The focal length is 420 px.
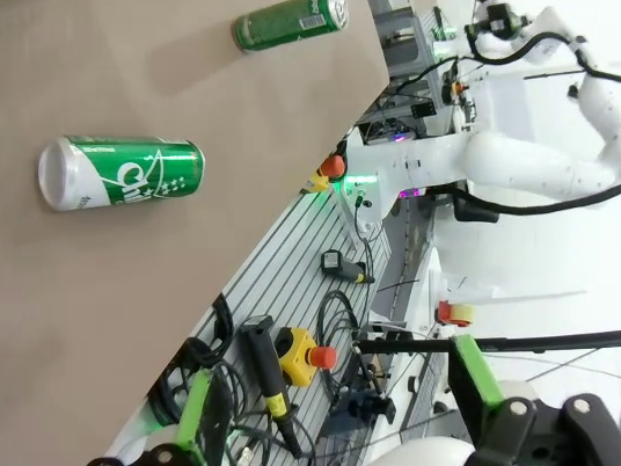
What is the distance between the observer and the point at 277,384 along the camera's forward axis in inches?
25.09

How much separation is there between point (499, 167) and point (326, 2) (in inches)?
21.83

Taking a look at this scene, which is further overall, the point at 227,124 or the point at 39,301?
the point at 227,124

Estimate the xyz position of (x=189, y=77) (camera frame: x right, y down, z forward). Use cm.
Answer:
(-12.7, -16.4, 40.7)

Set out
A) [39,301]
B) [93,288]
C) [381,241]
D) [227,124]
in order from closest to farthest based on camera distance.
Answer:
1. [39,301]
2. [93,288]
3. [227,124]
4. [381,241]

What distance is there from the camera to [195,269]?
0.404 meters

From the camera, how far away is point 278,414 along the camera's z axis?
635 mm

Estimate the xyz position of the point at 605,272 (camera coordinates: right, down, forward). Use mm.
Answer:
(2638, 334, 3093)

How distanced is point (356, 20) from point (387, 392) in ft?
2.847

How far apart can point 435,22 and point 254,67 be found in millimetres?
2639

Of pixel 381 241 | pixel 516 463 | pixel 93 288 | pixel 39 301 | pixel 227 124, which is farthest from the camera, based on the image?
pixel 381 241

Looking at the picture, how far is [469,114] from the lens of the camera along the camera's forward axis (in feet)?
8.921

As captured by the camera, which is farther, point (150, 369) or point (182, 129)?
point (182, 129)

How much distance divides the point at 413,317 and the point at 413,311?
0.024 m

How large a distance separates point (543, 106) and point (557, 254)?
55.23 inches

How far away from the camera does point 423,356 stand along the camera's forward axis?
115.9 cm

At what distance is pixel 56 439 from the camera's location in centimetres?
24.7

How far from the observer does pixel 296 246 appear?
813 millimetres

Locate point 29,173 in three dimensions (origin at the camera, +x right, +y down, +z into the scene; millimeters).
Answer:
(-204, -45, 255)

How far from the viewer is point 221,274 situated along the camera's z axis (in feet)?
1.436

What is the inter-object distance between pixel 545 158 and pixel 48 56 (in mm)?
876

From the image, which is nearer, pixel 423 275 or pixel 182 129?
pixel 182 129

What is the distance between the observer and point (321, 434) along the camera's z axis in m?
0.830
